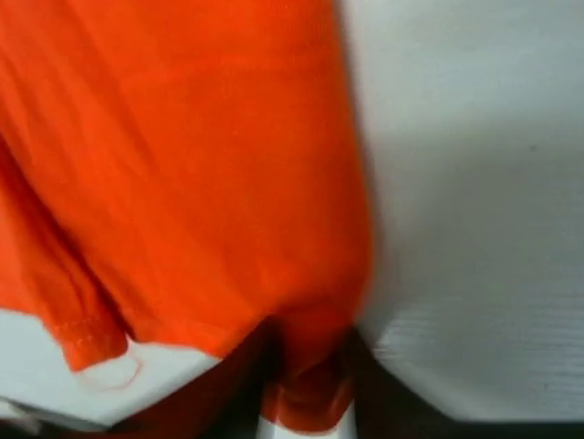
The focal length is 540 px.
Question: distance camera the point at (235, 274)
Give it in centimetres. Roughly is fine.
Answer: Around 14 cm.

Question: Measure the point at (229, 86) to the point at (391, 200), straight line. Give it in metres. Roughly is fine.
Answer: Around 0.04 m.

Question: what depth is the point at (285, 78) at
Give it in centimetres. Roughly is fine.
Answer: Around 10 cm.

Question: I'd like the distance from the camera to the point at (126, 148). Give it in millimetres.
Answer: Around 136 mm.

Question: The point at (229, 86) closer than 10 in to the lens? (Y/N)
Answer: Y.

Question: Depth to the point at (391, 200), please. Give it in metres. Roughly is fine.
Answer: Around 0.11 m.

